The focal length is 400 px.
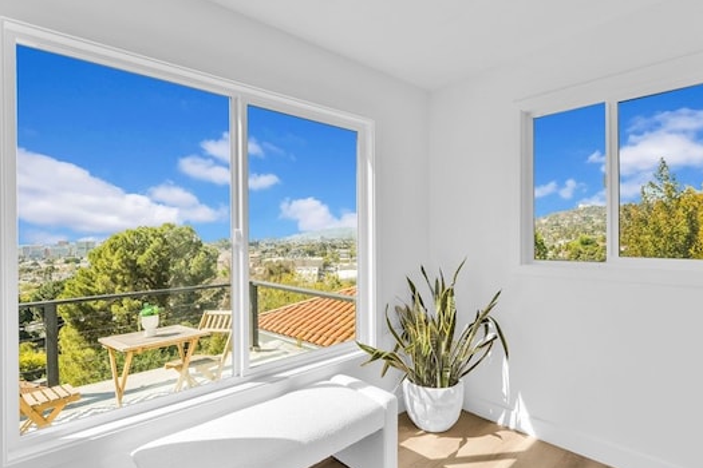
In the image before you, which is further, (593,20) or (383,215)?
(383,215)

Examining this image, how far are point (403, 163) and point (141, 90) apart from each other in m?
1.81

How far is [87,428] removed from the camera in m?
1.80

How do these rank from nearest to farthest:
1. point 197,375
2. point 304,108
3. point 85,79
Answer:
point 85,79, point 197,375, point 304,108

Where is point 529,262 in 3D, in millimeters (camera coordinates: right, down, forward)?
(1235, 198, 2719)

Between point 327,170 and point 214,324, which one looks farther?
point 327,170

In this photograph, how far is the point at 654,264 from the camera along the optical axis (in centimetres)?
218

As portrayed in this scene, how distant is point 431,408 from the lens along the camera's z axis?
265cm

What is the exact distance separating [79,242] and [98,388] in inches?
26.5

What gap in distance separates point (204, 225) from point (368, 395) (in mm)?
1300

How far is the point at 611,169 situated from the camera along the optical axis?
234cm

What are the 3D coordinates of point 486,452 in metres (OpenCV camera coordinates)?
(0.84, 1.36, 2.45)

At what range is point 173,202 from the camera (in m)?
2.10

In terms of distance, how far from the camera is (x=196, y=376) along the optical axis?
219cm

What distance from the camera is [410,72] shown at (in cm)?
293

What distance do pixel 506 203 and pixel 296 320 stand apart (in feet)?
5.38

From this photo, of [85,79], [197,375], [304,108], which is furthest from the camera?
[304,108]

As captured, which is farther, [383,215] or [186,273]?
[383,215]

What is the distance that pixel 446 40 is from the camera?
2.44 metres

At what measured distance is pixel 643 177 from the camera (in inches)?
87.7

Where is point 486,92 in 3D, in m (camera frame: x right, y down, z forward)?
(0.99, -1.03, 2.87)

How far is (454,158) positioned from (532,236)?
2.74 ft

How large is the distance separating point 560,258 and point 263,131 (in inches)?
82.2
